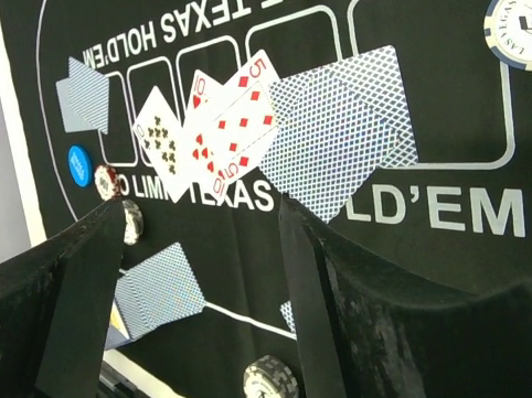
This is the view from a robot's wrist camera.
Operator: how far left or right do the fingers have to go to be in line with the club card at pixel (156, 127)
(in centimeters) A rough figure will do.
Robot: 5 left
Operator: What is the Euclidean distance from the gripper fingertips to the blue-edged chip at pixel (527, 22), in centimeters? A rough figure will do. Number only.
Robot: 15
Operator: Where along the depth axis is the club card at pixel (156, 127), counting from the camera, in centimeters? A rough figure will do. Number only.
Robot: 39
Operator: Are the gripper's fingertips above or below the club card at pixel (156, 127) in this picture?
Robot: below
